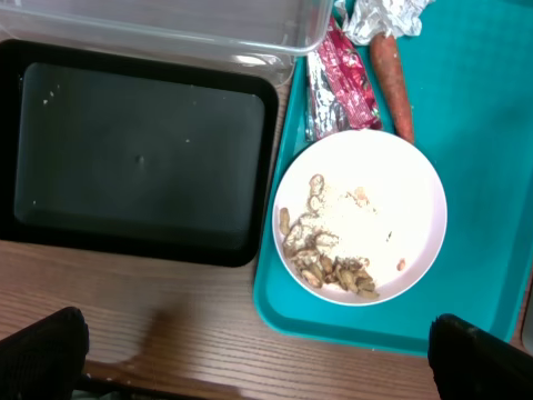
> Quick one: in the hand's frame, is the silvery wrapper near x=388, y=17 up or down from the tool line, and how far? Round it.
8 centimeters up
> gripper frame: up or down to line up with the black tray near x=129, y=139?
down
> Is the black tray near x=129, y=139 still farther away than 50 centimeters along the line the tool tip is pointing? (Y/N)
N
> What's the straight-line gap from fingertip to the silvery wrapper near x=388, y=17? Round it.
35 centimeters
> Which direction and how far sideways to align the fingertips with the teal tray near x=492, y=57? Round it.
25 centimeters right
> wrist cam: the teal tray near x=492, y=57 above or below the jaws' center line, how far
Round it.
4 centimeters up
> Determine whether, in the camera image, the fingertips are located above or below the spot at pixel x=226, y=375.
above
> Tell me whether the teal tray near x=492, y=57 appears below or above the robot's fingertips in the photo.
above
